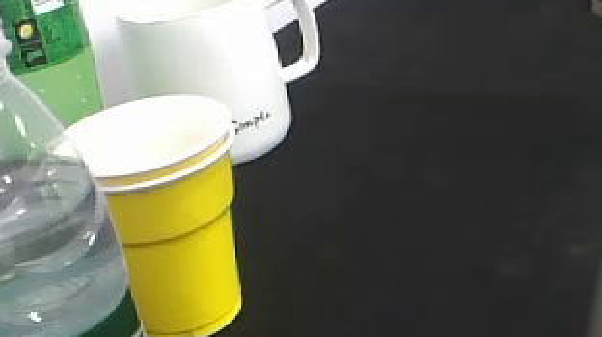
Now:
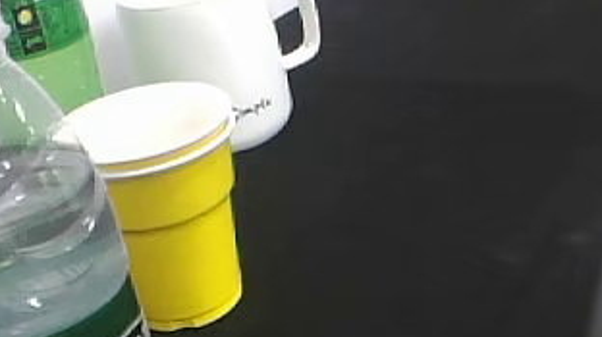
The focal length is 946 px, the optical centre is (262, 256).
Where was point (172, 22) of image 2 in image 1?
[172, 35]
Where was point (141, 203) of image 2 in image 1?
[141, 216]
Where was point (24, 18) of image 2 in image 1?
[25, 32]
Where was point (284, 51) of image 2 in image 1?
[284, 63]
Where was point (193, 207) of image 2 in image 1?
[193, 220]
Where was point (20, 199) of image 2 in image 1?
[21, 213]
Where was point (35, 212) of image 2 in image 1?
[36, 226]
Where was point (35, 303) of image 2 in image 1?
[35, 317]
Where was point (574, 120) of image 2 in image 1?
[572, 133]
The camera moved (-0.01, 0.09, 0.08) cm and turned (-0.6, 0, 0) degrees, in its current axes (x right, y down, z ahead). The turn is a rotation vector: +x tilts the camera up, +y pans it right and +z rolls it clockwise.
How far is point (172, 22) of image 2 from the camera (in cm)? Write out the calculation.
In image 1: (172, 35)
Lens distortion: small
Corrected for the turn = (172, 35) rotated by (0.6, 0, 0) degrees = (172, 25)
Parallax in y = 25 − 22 = 3 px, too small to triangulate
Depth by eye ≈ 51.7 cm
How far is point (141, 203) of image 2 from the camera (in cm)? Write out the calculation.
In image 1: (141, 216)
Lens distortion: small
Corrected for the turn = (141, 216) rotated by (0.6, 0, 0) degrees = (141, 206)
Parallax in y = 206 − 203 = 3 px, too small to triangulate
Depth by eye ≈ 35.5 cm
